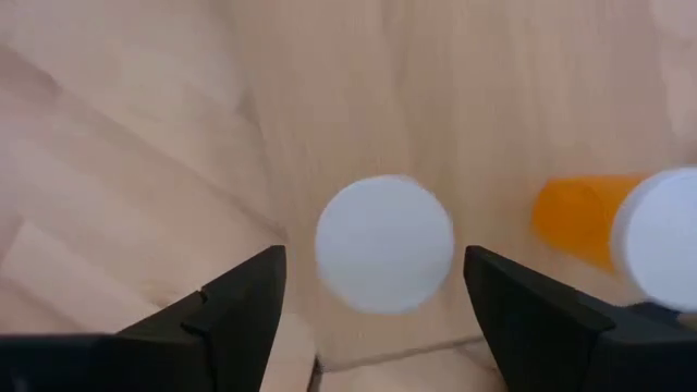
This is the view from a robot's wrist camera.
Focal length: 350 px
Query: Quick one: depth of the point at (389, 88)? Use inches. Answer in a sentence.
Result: In camera coordinates, the point at (389, 88) has a depth of 6.8 inches.
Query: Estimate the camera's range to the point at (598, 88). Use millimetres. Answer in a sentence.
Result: The distance from the camera to the point at (598, 88) is 169 millimetres.
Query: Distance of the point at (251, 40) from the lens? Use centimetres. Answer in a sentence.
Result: The camera is separated from the point at (251, 40) by 17.5 centimetres.
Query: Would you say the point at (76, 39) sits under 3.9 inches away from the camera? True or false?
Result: false
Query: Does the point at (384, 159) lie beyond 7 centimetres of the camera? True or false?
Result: true
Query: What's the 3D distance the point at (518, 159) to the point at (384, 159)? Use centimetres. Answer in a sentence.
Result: The estimated distance from the point at (384, 159) to the point at (518, 159) is 6.6 centimetres.
